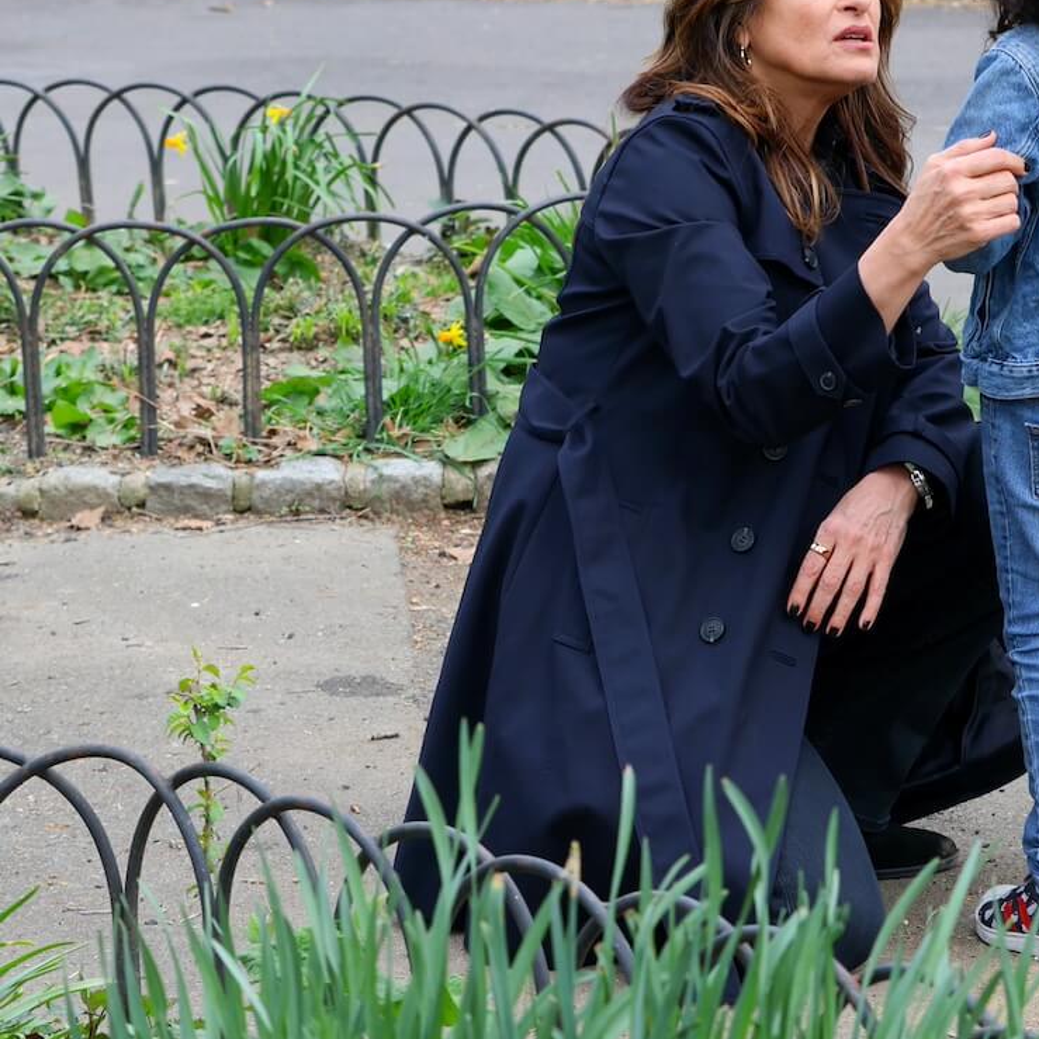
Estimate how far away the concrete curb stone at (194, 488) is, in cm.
935.1
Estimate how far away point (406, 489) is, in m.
9.387
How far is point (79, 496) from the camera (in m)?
9.308
